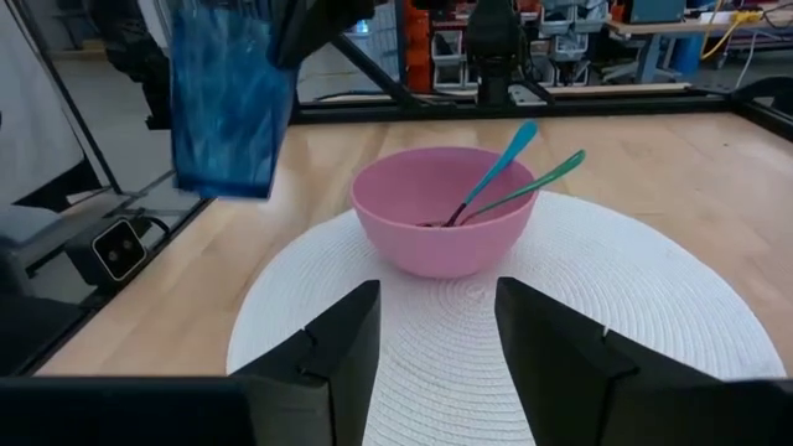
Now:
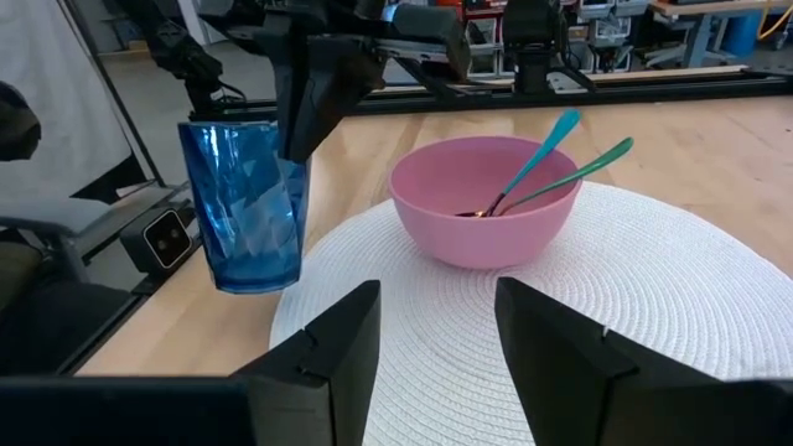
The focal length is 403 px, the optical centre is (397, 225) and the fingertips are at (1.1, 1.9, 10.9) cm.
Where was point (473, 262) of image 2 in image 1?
[435, 271]
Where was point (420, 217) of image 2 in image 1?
[382, 227]
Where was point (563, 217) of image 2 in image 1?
[521, 226]
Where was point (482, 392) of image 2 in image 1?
[443, 401]
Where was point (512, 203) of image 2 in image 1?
[472, 213]
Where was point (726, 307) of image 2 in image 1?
[671, 311]
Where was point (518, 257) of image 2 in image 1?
[478, 265]
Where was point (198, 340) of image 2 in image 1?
[152, 354]
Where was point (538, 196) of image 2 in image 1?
[497, 206]
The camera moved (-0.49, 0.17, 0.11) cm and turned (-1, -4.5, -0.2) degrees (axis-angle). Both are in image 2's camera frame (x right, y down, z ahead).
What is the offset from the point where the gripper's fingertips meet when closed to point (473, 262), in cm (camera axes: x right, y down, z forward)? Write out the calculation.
Match in image 1: (435, 271)
Lens distortion: small
Corrected for the turn = (435, 271) rotated by (1, 4.5, 0.2) degrees = (467, 265)
Parallax in x = 467 − 473 = -6 px, too small to triangulate
Depth ≈ 29.0 cm
Right of the camera = (x − centre x) × depth / focal length = (473 − 397) × 29.0 / 403 = 5.5 cm
Down from the camera = (y − centre y) × depth / focal length = (262 − 225) × 29.0 / 403 = 2.7 cm
From the fingertips = (right, down, depth) − fingertips = (5.5, 2.7, 29.0) − (1.1, 1.9, 10.9) = (4.4, 0.8, 18.1) cm
Between the fingers? no
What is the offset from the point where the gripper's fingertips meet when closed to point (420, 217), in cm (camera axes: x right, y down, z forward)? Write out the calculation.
Match in image 1: (382, 227)
Lens distortion: small
Corrected for the turn = (382, 227) rotated by (1, 4.5, 0.2) degrees = (414, 220)
Parallax in x = 414 − 420 = -6 px, too small to triangulate
Depth ≈ 28.2 cm
Right of the camera = (x − centre x) × depth / focal length = (420 − 397) × 28.2 / 403 = 1.6 cm
Down from the camera = (y − centre y) × depth / focal length = (217 − 225) × 28.2 / 403 = -0.6 cm
From the fingertips = (right, down, depth) − fingertips = (1.6, -0.6, 28.2) − (1.1, 1.9, 10.9) = (0.5, -2.5, 17.3) cm
Between the fingers? no
